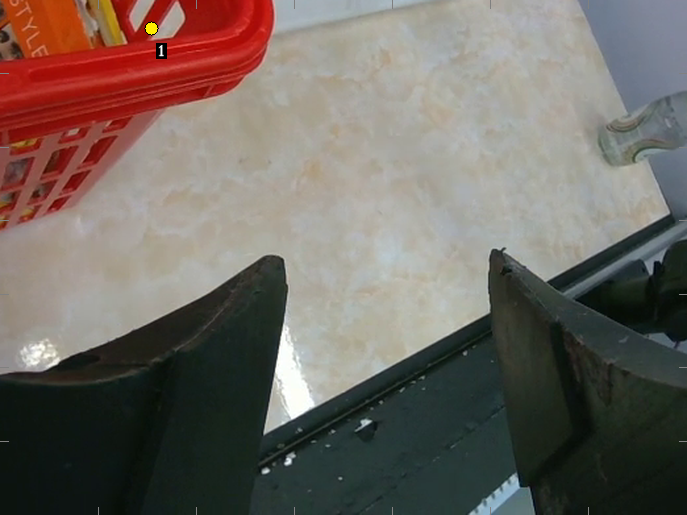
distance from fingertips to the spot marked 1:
13.4cm
